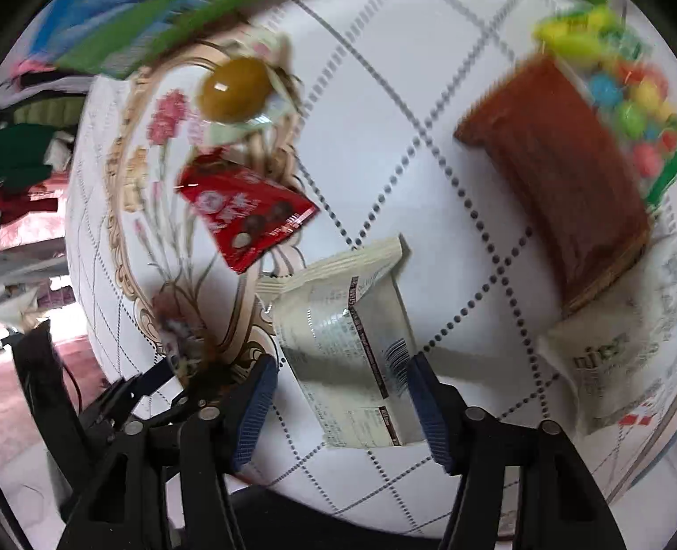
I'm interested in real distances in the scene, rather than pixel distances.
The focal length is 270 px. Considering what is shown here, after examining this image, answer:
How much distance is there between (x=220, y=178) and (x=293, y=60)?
0.263 ft

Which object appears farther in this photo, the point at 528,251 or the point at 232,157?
the point at 232,157

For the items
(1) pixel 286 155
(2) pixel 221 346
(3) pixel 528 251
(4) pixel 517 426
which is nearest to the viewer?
(4) pixel 517 426

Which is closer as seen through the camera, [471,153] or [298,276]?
[471,153]

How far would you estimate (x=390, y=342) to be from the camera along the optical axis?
115 millimetres

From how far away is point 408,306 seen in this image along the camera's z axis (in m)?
0.119

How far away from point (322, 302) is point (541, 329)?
0.101 meters

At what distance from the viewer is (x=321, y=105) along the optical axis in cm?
11.8

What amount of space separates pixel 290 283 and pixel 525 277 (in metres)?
0.111

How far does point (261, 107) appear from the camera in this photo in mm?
122

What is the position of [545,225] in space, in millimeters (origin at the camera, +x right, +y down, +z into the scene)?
(89, -23, 92)

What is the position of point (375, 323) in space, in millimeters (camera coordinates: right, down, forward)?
(15, 20, 113)

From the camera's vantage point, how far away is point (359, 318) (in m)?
0.110

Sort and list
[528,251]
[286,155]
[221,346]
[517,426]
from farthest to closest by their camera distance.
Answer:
[221,346] → [286,155] → [528,251] → [517,426]

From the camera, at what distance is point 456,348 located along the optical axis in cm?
11.4

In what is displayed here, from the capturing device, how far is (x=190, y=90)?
5.54 inches

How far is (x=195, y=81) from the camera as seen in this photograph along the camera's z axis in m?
0.139

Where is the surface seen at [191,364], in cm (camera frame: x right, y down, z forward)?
(-9.3, 5.5, 14.8)

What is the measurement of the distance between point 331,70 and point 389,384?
0.157 m

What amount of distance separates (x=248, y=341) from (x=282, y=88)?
146 millimetres

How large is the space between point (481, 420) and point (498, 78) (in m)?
0.140

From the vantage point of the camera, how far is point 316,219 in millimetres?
128

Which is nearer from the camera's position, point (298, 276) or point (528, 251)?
point (528, 251)
